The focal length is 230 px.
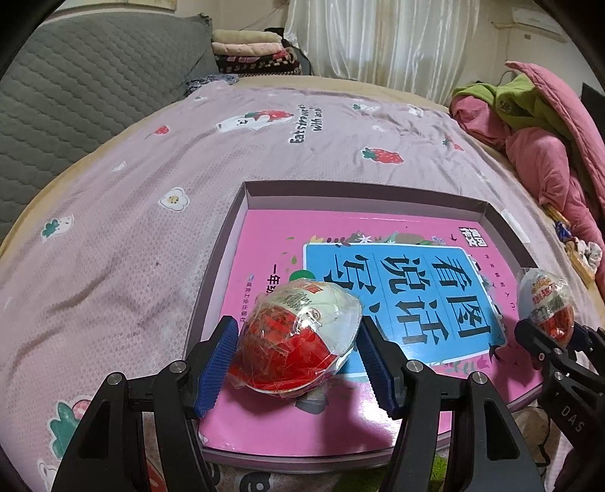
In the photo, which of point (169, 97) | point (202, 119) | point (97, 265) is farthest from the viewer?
point (169, 97)

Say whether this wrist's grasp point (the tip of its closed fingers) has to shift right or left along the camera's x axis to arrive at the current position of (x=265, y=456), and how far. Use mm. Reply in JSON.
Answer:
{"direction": "left", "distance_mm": 18}

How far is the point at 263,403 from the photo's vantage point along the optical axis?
111 mm

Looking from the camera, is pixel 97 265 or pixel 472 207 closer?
pixel 97 265

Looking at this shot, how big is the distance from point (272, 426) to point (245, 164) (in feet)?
0.97

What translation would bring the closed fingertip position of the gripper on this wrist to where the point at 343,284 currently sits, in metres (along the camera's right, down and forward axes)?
(0.033, -0.016, 0.041)

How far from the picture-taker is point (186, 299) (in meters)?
0.16

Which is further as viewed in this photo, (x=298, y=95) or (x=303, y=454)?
(x=298, y=95)

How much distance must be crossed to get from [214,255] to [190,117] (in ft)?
1.60

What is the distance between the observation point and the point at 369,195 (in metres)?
0.23

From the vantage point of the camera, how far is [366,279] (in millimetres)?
174

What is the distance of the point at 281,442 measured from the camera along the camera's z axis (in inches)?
3.78

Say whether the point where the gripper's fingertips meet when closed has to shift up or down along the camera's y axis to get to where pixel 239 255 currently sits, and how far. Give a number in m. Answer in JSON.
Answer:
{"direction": "up", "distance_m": 0.038}

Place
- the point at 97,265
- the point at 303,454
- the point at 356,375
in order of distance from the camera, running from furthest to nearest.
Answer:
the point at 97,265 > the point at 356,375 > the point at 303,454

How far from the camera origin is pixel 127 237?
189 mm

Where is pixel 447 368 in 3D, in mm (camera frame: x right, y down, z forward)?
(99, 73, 121)

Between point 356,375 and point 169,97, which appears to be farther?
point 169,97

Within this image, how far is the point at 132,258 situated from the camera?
6.96 inches

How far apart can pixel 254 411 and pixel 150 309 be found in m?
0.11

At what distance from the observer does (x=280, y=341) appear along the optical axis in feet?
0.29

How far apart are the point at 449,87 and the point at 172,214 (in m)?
3.17

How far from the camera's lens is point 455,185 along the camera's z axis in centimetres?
30.5

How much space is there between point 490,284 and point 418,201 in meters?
0.12

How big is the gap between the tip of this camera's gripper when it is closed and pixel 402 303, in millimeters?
82

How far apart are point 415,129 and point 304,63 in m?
2.03

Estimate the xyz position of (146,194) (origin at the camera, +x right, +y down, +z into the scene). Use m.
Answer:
(-0.183, -0.078, 0.230)

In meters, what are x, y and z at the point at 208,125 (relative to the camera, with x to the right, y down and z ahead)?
(-0.182, -0.270, 0.390)
